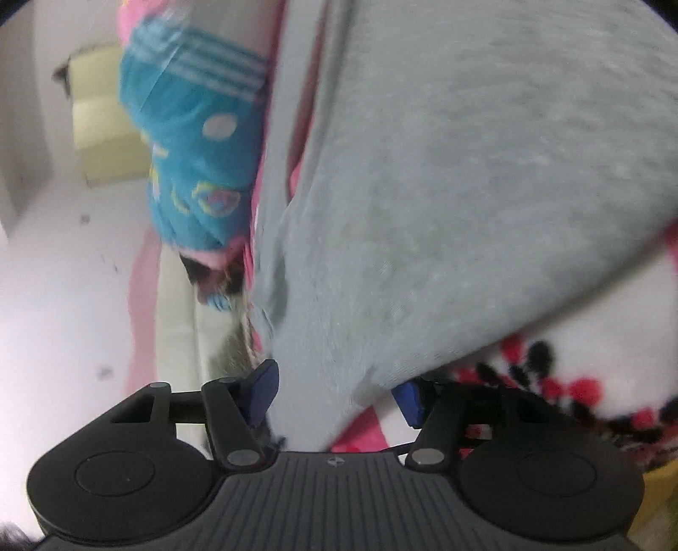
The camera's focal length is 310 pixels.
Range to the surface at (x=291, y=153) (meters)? I'd say 0.285 meters.
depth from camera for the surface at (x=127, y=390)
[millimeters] Approximately 1079 millimeters.
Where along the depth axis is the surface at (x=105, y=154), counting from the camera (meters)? The surface at (x=105, y=154) sits about 1.721 meters away.
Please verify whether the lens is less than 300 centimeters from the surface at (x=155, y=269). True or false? True.
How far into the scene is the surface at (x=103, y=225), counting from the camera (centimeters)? The camera is 170.6 centimeters from the surface at (x=103, y=225).
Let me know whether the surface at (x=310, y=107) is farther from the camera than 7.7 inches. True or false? True.
